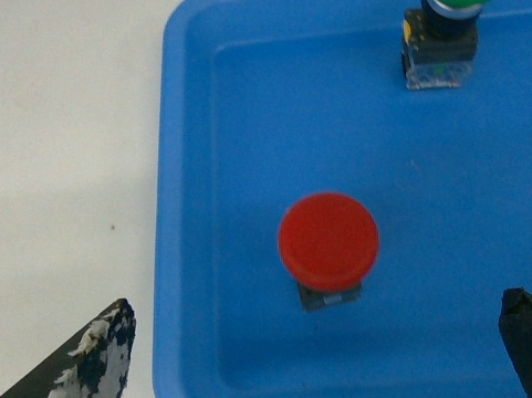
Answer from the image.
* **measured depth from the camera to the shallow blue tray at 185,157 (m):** 0.24
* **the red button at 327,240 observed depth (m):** 0.17
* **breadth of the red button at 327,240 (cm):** 4
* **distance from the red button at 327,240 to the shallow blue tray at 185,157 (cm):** 11
